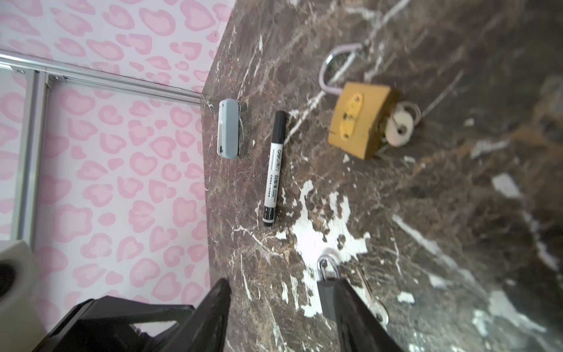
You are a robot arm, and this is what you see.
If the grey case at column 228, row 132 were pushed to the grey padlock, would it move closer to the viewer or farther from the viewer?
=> closer
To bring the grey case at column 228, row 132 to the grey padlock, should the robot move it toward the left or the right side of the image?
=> right
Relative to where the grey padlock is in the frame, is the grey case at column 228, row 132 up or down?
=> up
